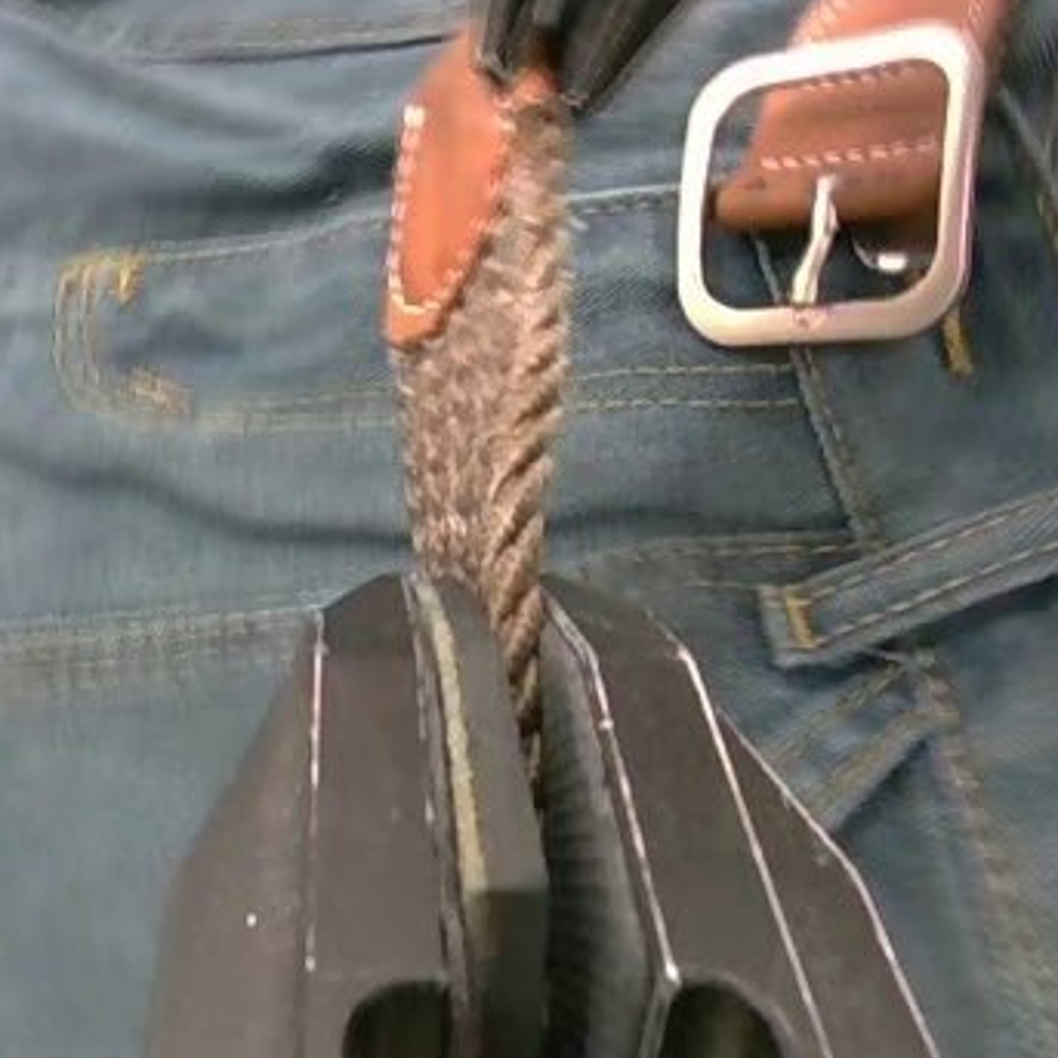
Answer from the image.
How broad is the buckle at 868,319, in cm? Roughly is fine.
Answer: 4 cm
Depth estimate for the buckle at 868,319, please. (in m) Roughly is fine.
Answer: 0.18 m
